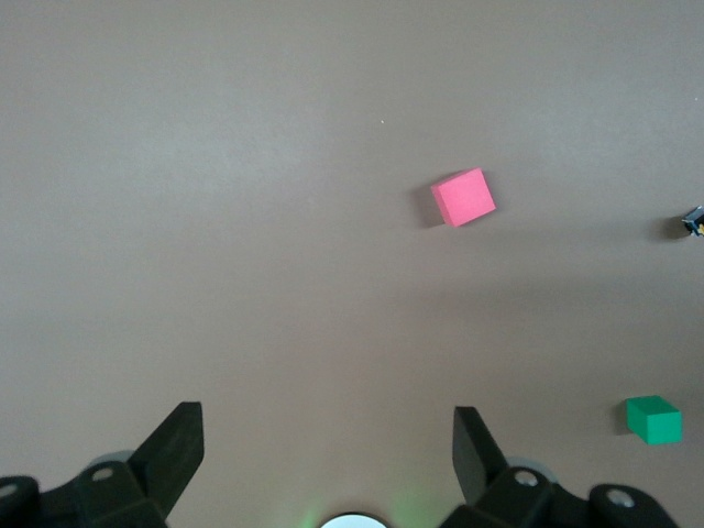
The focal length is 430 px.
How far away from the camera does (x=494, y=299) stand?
0.64 meters

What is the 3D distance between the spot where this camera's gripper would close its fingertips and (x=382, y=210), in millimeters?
481

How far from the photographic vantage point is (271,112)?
23.48 inches

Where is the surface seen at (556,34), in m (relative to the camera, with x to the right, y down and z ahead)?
(0.270, -0.316, 0.569)

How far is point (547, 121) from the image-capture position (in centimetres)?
59.1

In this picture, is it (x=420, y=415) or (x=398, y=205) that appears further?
(x=420, y=415)

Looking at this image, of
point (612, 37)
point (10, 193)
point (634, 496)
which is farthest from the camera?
point (10, 193)

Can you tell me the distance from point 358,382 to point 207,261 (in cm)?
29.8

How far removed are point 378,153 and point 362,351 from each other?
0.30m

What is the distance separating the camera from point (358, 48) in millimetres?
578

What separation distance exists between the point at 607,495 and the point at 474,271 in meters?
0.55

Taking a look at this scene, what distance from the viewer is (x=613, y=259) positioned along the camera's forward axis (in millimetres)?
626

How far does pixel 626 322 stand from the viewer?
645 millimetres

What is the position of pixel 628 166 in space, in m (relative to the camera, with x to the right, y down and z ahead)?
(0.388, -0.145, 0.601)

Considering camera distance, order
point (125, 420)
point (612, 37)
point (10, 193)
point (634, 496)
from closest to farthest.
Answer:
point (634, 496), point (612, 37), point (10, 193), point (125, 420)

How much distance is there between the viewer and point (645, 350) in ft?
2.14

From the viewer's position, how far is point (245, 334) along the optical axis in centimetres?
66.1

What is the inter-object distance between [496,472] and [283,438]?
2.102 feet

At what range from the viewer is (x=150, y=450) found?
4.62 inches

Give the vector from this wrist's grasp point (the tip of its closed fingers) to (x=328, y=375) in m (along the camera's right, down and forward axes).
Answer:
(-0.032, 0.106, 0.507)

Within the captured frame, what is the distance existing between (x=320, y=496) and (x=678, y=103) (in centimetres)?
80.3

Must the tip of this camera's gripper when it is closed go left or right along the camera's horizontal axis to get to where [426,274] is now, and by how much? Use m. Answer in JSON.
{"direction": "right", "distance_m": 0.116}

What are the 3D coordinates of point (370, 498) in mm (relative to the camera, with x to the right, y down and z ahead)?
(25, 387, 712)

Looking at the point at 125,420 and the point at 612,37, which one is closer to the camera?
the point at 612,37

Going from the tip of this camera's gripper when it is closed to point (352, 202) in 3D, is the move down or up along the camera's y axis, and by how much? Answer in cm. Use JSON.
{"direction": "up", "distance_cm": 15.7}

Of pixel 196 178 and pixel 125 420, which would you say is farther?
pixel 125 420

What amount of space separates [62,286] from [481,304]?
0.64m
